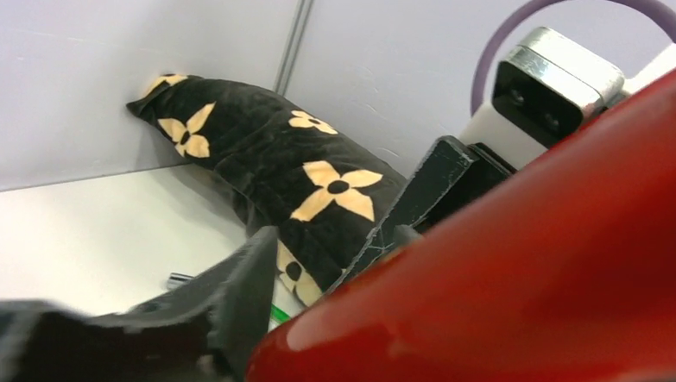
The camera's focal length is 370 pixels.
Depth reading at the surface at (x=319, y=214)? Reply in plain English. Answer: In this image, the depth of the surface at (x=319, y=214) is roughly 56.3cm.
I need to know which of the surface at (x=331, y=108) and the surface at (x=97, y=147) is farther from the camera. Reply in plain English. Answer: Of the surface at (x=331, y=108) and the surface at (x=97, y=147), the one sitting further away is the surface at (x=331, y=108).
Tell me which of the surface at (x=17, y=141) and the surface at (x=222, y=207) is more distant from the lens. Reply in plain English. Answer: Checking the surface at (x=17, y=141) against the surface at (x=222, y=207), the farther from the camera turns out to be the surface at (x=222, y=207).
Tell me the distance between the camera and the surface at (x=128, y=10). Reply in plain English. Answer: The range from the camera to the surface at (x=128, y=10) is 62.4cm.
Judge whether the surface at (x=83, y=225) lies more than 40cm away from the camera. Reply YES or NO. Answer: YES
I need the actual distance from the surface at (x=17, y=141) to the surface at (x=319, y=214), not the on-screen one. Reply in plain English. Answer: The direct distance between the surface at (x=17, y=141) and the surface at (x=319, y=214) works out to 48.7cm.
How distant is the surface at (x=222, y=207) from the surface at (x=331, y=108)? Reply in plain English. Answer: The surface at (x=331, y=108) and the surface at (x=222, y=207) sit about 40.4cm from each other.
